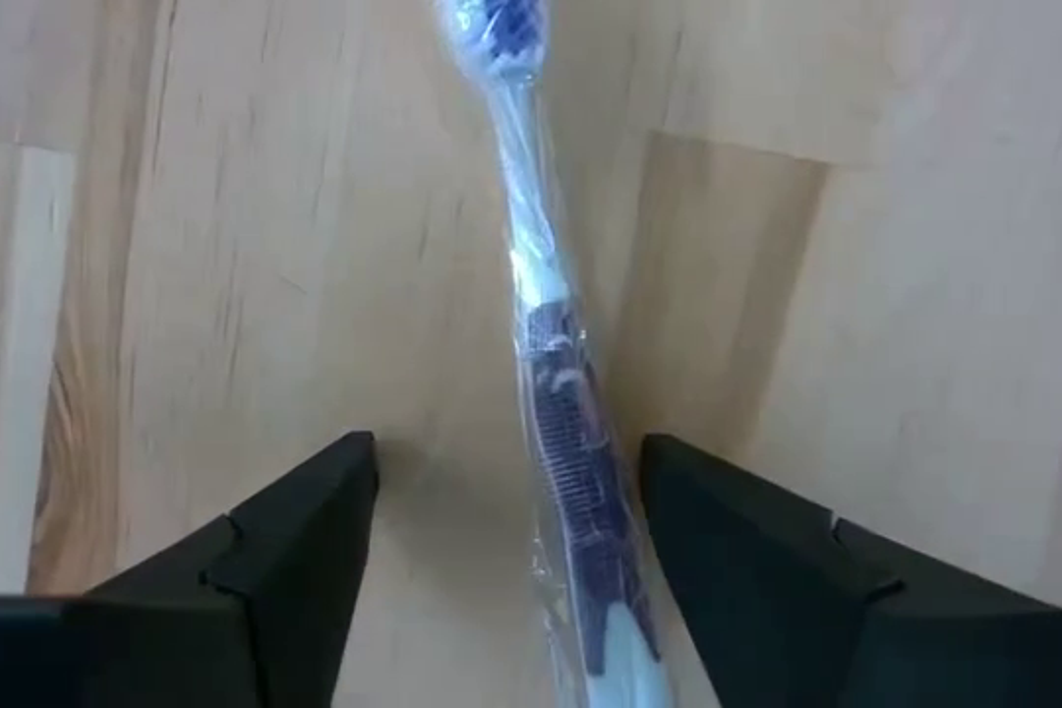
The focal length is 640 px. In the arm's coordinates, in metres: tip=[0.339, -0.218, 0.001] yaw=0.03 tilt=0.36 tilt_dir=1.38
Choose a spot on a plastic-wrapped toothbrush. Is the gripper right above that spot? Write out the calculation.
Plastic-wrapped toothbrush: pixel (553, 394)
Spot straight below the gripper: (507, 470)
Gap right in the picture ≈ 0.006 m
Gap up in the picture ≈ 0.014 m
Picture right, in the arm's axes = (cos(yaw), sin(yaw)) = (cos(0.03), sin(0.03)) = (1.000, 0.030)
Picture up, in the arm's axes = (-sin(yaw), cos(yaw)) = (-0.030, 1.000)
Move = gap right × picture right + gap up × picture up = 0.006 × (1.000, 0.030) + 0.014 × (-0.030, 1.000) = (0.006, 0.014) m
Target = tip + move = (0.339, -0.218) + (0.006, 0.014) = (0.345, -0.204) m
Distance to move = √(0.006² + 0.014²) = 0.015 m
Lined up (within 0.02 m)? 0.015 < 0.02, so yes
